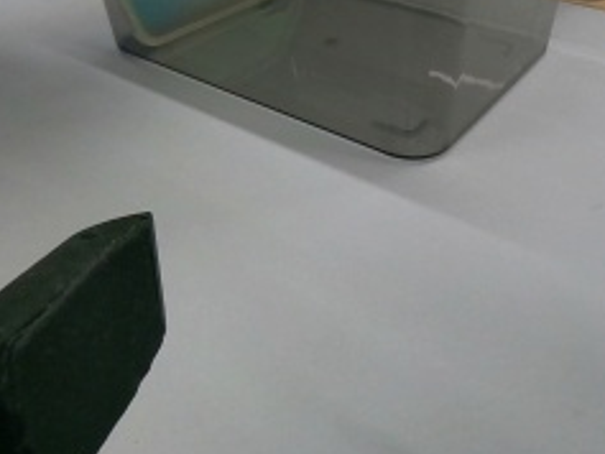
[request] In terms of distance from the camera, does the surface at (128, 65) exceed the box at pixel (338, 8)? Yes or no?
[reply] Yes
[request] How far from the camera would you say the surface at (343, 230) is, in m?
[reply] 0.216 m
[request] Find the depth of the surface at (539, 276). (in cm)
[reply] 19.1 cm
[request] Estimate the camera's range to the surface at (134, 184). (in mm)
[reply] 244 mm
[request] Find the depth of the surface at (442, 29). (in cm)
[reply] 20.4 cm
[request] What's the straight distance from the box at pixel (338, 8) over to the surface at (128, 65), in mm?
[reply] 158 mm
